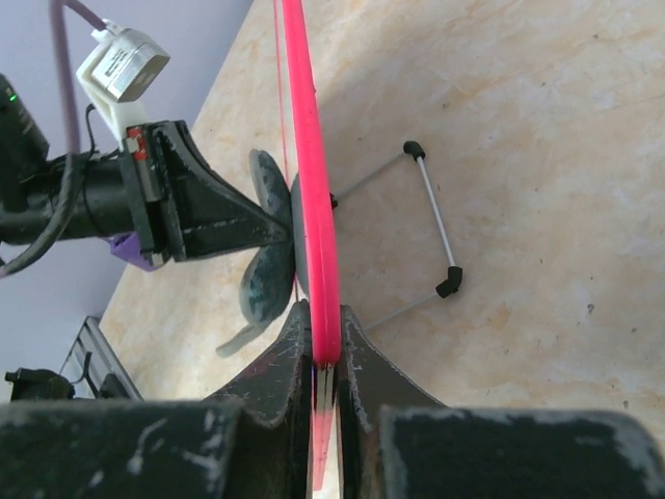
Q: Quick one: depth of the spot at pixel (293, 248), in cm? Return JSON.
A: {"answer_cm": 35.6}
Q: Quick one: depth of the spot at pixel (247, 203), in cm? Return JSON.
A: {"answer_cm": 33.9}
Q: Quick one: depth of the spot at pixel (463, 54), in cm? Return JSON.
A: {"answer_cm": 41.3}
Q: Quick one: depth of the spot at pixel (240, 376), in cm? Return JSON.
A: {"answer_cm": 8.8}
